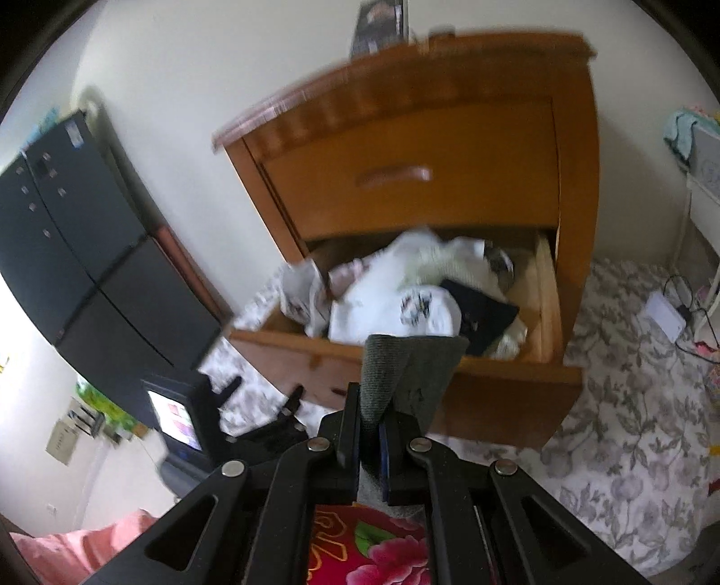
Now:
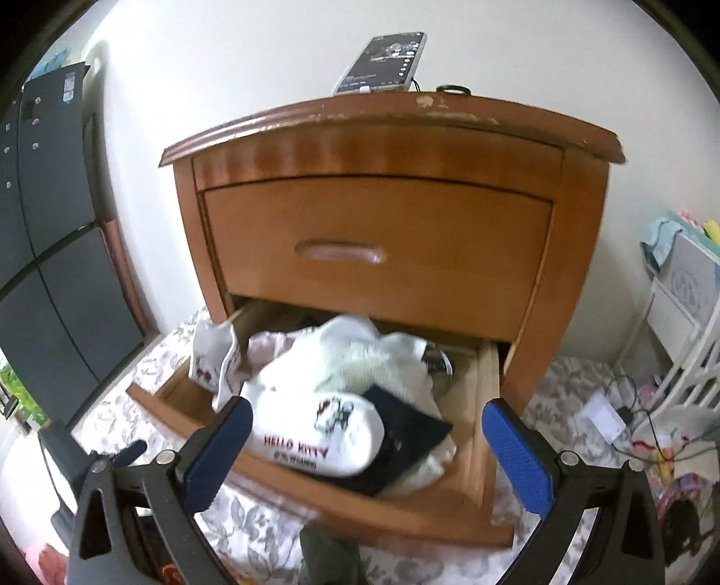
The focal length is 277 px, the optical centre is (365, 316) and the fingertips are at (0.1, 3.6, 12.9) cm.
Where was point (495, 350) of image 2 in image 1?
[545, 240]
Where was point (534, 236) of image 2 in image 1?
[545, 130]
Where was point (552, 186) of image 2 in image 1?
[545, 85]
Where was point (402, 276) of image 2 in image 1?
[448, 186]
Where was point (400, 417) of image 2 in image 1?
[472, 302]
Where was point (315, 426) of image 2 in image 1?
[401, 319]
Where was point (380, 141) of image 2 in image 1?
[401, 83]
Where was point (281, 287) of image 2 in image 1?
[349, 220]
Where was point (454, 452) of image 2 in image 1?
[526, 333]
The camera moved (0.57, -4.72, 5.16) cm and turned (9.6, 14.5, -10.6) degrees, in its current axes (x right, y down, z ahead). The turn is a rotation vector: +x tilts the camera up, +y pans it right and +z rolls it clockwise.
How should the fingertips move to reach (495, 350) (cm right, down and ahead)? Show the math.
In image 1: (545, 240)
Lens distortion: too large to triangulate
Estimated depth ≈ 30.4 cm
Right of the camera ≈ 15.6 cm
Down from the camera ≈ 4.0 cm
From the fingertips = (right, down, depth) - fingertips = (15.6, 4.0, 30.4) - (0.1, 3.6, 12.9) = (15.5, 0.4, 17.5) cm
Between the fingers? no
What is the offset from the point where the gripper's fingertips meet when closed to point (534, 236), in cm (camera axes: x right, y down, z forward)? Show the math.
In image 1: (545, 130)
Lens distortion: too large to triangulate
Estimated depth ≈ 19.4 cm
Right of the camera ≈ 14.3 cm
Down from the camera ≈ -6.8 cm
From the fingertips = (right, down, depth) - fingertips = (14.3, -6.8, 19.4) - (0.1, 3.6, 12.9) = (14.2, -10.4, 6.5) cm
Between the fingers? no
